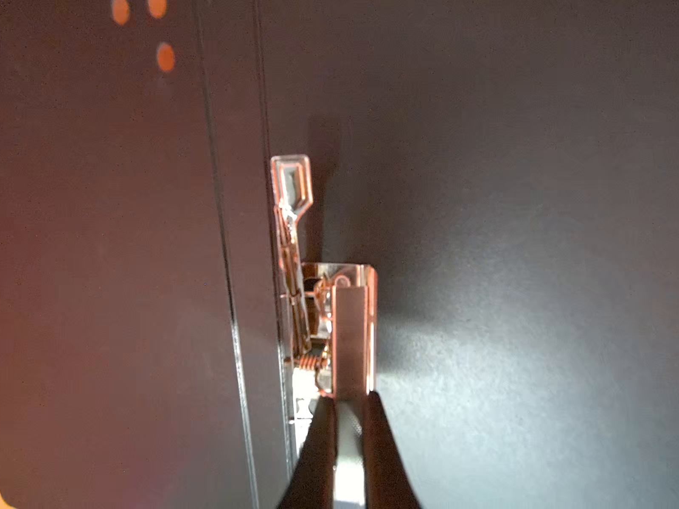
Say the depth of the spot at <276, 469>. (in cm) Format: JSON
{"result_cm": 15.1}
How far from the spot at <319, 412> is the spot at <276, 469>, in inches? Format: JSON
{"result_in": 3.6}
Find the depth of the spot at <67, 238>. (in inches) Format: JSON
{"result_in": 5.2}
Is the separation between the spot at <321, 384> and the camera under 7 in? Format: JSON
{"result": true}
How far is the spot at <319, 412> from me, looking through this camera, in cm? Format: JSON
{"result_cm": 8.6}
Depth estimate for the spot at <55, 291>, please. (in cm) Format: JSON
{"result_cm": 14.3}
